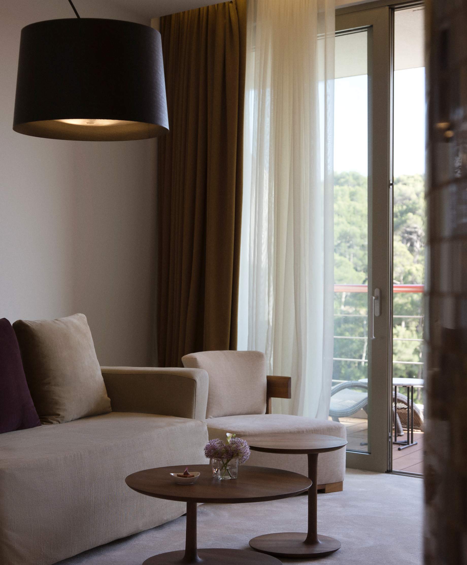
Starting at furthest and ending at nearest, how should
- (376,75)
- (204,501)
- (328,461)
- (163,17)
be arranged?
(163,17) → (376,75) → (328,461) → (204,501)

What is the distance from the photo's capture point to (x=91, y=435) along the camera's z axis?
102 inches

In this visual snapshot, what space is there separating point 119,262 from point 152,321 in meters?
0.59

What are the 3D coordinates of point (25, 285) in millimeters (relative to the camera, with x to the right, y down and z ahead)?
(-1279, 21, 3814)

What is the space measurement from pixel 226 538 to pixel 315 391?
1.60 meters

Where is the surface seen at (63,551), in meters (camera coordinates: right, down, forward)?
(-0.62, 0.98, 2.27)

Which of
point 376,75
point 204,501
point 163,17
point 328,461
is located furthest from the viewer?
point 163,17

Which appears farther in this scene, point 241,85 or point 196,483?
point 241,85

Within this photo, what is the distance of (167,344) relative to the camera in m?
4.68

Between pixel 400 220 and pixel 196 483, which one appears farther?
pixel 400 220

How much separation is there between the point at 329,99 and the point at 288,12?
2.32 ft

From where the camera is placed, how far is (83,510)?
2.35 m

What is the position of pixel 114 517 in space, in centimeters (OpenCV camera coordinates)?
(-48, 94, 248)

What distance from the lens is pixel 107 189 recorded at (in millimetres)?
4477

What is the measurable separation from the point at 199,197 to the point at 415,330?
1.79 m

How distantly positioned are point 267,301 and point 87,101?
252 cm

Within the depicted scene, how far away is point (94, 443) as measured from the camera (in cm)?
247

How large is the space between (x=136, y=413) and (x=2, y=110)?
1.94 m

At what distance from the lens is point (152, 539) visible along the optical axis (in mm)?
2646

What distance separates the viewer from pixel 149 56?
2.08 metres

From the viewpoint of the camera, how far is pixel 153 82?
6.81 feet

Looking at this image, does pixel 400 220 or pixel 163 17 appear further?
pixel 163 17

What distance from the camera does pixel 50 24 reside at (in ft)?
6.49
